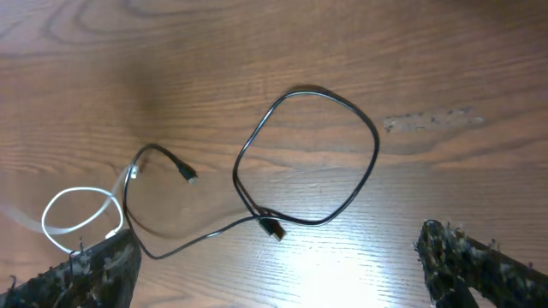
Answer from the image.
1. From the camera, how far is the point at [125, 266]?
The camera is 84 millimeters from the point at [125, 266].
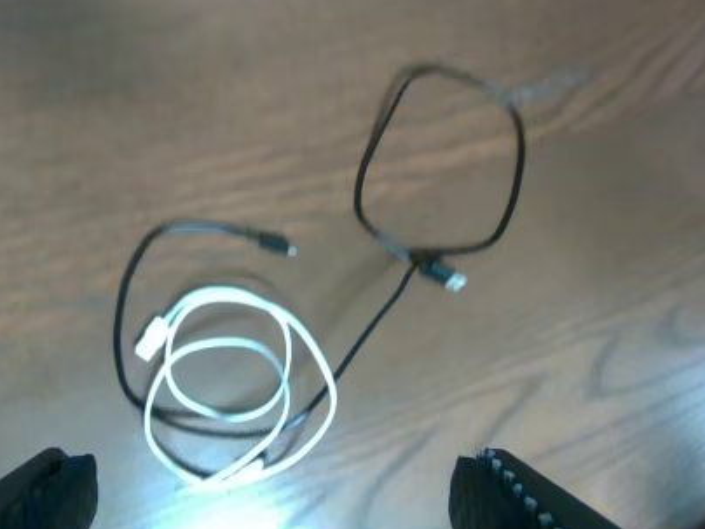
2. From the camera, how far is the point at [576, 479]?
The camera is 491 millimeters from the point at [576, 479].
